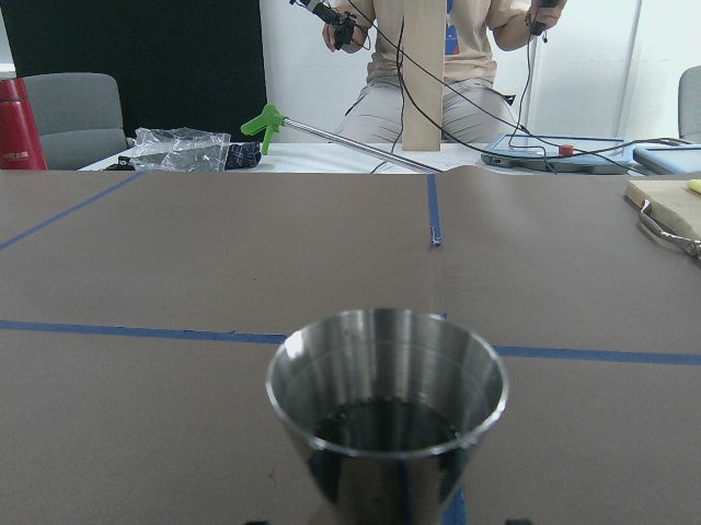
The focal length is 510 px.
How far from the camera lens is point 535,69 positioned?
2391 mm

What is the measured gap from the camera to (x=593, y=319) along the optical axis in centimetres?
33.8

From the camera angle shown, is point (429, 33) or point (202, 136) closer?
point (202, 136)

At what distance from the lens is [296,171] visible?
1.115m

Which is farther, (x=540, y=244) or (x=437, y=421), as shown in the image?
(x=540, y=244)

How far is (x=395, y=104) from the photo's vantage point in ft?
4.977

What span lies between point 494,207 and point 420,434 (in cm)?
45.2

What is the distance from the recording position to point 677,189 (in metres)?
0.530

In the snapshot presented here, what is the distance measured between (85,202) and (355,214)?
12.69 inches

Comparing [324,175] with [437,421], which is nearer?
[437,421]

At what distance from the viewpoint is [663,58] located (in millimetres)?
2306

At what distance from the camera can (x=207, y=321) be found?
34.9 centimetres

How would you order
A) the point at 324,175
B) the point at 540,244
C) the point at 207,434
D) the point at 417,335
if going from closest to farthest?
the point at 417,335 < the point at 207,434 < the point at 540,244 < the point at 324,175

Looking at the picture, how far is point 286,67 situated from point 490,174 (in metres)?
2.029

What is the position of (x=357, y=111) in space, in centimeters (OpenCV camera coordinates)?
(2.0, -47.4, 156.3)

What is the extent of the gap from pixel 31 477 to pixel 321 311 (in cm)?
19.0

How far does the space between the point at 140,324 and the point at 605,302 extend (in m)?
0.322

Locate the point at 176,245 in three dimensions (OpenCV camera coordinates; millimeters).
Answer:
(-161, -18, 473)

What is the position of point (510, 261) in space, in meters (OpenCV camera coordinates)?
(0.132, -0.003, 0.422)

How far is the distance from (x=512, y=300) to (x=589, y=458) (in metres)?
0.148

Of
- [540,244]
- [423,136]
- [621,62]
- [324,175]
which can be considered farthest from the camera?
[621,62]

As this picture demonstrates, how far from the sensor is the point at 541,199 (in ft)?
1.855

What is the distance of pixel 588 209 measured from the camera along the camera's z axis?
1.744ft
